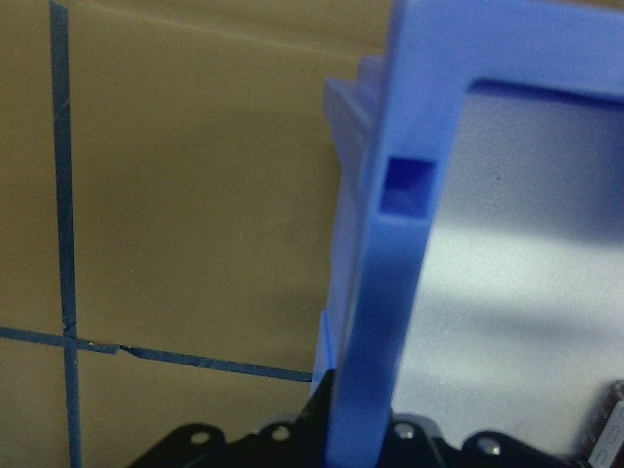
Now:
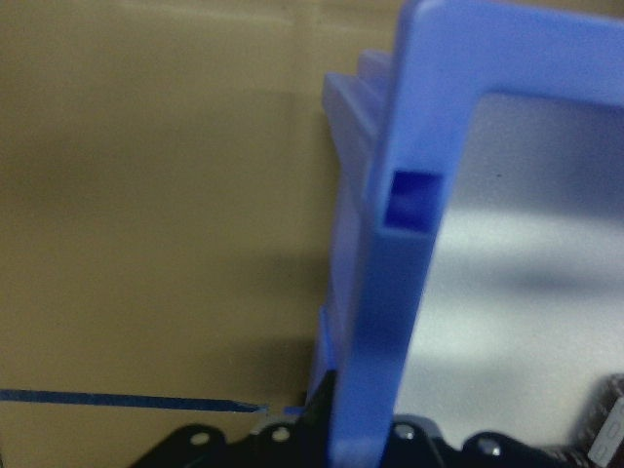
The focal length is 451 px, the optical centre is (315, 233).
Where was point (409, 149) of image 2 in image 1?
moved
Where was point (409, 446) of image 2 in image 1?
on the gripper
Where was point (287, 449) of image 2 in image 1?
on the gripper
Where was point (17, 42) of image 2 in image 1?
out of view
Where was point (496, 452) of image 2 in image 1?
on the gripper
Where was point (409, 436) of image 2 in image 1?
on the gripper
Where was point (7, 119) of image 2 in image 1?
out of view
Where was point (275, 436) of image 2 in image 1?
on the gripper
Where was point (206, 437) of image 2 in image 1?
on the gripper
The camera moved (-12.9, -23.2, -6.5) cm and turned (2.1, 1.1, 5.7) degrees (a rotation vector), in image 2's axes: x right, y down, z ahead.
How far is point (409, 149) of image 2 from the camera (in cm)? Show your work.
Same point in image 1: it moved, so can't triangulate
Depth by eye ≈ 8.6 cm
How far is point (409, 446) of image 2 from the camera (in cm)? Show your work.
Same point in image 1: it moves with the camera, so can't triangulate
Depth by eye ≈ 10.8 cm
